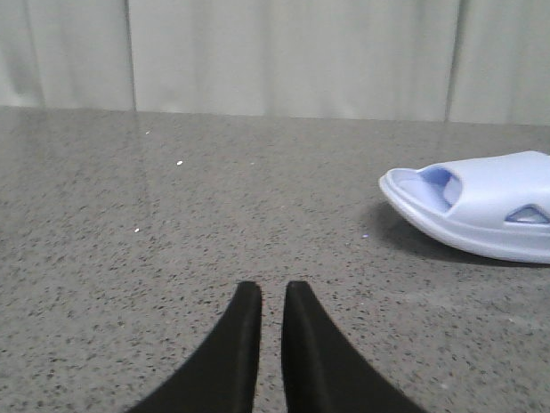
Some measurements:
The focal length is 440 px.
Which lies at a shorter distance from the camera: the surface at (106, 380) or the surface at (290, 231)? The surface at (106, 380).
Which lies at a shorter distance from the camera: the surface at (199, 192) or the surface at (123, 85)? The surface at (199, 192).
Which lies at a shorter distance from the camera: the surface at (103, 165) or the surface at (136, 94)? The surface at (103, 165).
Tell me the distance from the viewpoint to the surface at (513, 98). 62.7 centimeters.
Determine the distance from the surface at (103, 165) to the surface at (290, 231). 21.1 centimeters.
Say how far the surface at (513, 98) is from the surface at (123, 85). 54.7 centimeters.
